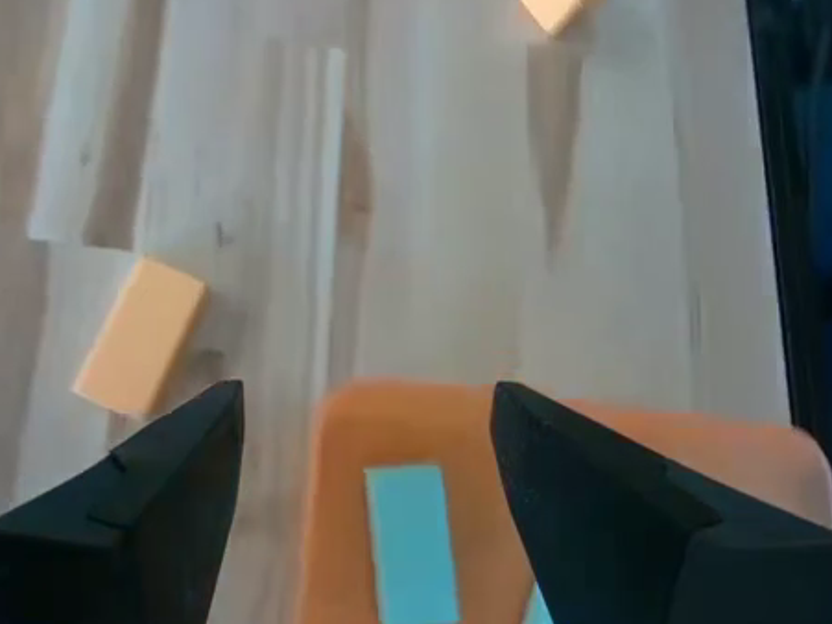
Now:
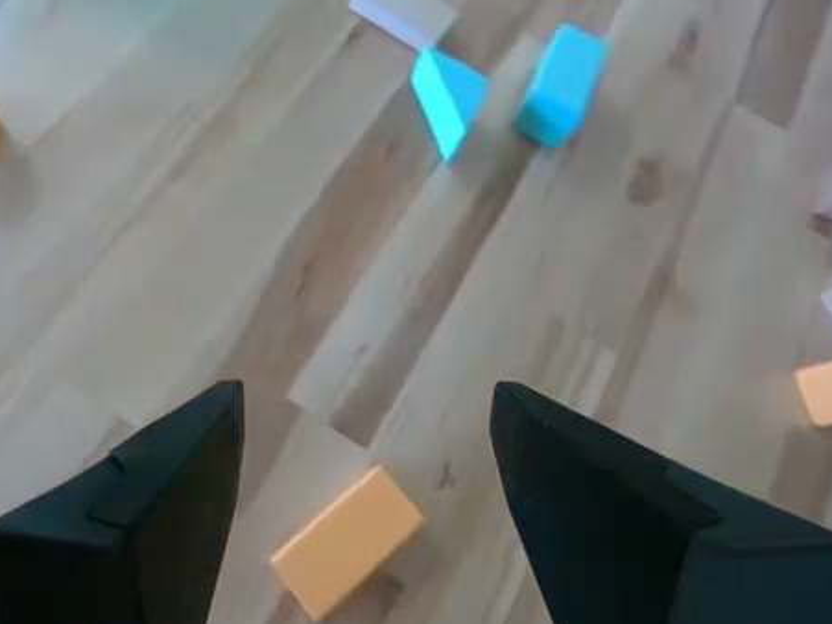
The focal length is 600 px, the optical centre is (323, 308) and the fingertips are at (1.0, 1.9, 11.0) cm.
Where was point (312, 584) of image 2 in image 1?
[124, 389]
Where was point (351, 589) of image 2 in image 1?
[163, 377]
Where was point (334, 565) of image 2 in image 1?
[136, 363]
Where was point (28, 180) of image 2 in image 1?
out of view
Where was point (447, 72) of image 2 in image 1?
out of view
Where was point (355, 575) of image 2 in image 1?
[160, 363]
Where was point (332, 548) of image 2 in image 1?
[127, 350]
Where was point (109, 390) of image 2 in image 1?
out of view
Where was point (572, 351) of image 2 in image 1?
[299, 68]
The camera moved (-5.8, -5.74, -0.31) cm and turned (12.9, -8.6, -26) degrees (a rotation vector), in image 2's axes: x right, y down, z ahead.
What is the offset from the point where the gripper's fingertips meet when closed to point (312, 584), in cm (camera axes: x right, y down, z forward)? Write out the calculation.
In image 1: (124, 389)
Lens distortion: small
Corrected for the turn = (124, 389) rotated by (-12.9, 8.6, 26) degrees = (166, 444)
Shift in x = 166 - 312 = -146 px
Pixels from centre = 166 - 323 = -157 px
Depth = (focal length × move right - pixels from centre × move ahead) / shift = (600 × (-5.8) - (-157) × (-0.31)) / (-146) = (-3480 - 48.67) / (-146) = -3528.67 / (-146) = 24.2 cm
Right of the camera = (x - centre x) × depth / focal length = (312 - 323) × 24.2 / 600 = -0.4 cm
Down from the camera = (y - centre y) × depth / focal length = (584 - 308) × 24.2 / 600 = 11.1 cm
Offset = (right, down, depth) - fingertips = (-0.4, 11.1, 24.2) - (1.0, 1.9, 11.0) = (-1.4, 9.2, 13.2) cm
Is that point where the fingertips would close? no
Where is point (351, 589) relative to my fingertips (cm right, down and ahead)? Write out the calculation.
In image 1: (163, 377)
Lens distortion: small
Corrected for the turn = (163, 377) rotated by (-12.9, 8.6, 26) degrees = (205, 451)
Shift in x = 205 - 351 = -146 px
Pixels from centre = 205 - 323 = -118 px
Depth = (focal length × move right - pixels from centre × move ahead) / shift = (600 × (-5.8) - (-118) × (-0.31)) / (-146) = (-3480 - 36.58) / (-146) = -3516.58 / (-146) = 24.1 cm
Right of the camera = (x - centre x) × depth / focal length = (351 - 323) × 24.1 / 600 = 1.1 cm
Down from the camera = (y - centre y) × depth / focal length = (589 - 308) × 24.1 / 600 = 11.3 cm
Offset = (right, down, depth) - fingertips = (1.1, 11.3, 24.1) - (1.0, 1.9, 11.0) = (0.1, 9.4, 13.1) cm
Is that point where the fingertips would close? no
